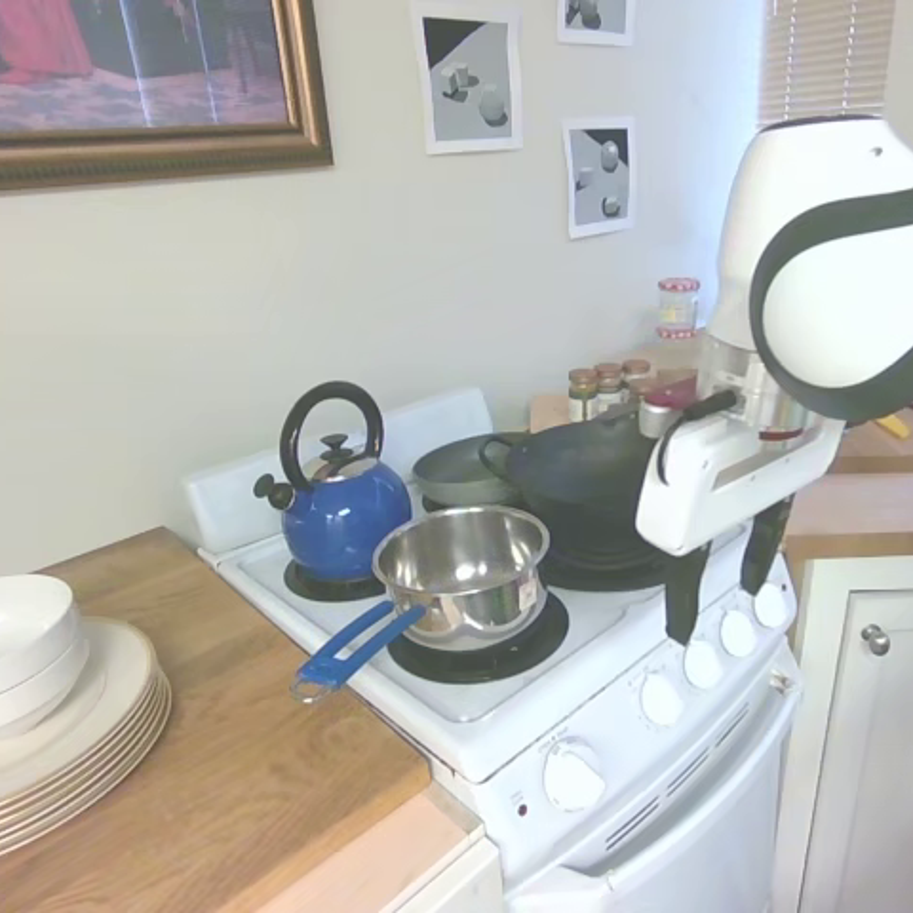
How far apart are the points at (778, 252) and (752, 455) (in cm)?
17.2
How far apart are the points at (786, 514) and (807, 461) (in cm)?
5.0
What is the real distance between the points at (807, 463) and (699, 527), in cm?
12.8
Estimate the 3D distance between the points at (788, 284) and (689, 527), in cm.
17.8
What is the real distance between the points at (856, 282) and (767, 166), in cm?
13.8
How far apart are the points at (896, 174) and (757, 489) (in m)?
0.211
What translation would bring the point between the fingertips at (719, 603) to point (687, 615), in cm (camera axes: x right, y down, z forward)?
-3.5, 0.1, -3.9
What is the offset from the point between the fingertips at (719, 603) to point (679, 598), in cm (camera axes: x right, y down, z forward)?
-4.1, -1.2, -4.0
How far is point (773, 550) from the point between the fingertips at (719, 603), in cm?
5.9
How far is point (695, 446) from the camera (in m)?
0.451
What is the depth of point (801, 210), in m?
0.416
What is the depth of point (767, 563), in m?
0.585
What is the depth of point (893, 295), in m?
0.312
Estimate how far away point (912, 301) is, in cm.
30.9
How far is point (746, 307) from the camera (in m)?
0.455
